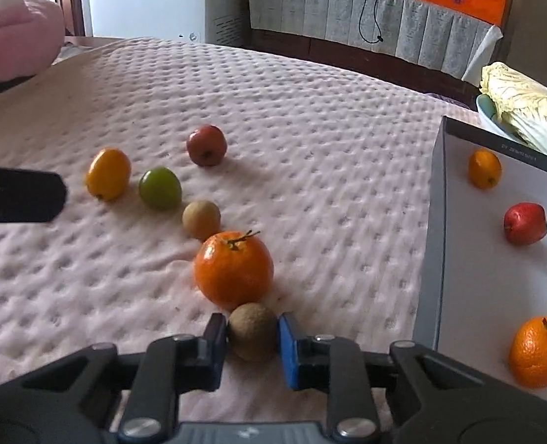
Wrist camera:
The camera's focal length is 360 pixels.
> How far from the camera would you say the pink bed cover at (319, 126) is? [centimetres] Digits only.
34.4
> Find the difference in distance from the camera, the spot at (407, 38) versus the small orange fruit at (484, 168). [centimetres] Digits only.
117.5
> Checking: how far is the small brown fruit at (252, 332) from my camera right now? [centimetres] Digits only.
13.4
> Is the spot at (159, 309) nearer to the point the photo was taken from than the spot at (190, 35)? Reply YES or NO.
YES.
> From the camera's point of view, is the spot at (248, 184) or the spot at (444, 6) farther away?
spot at (444, 6)
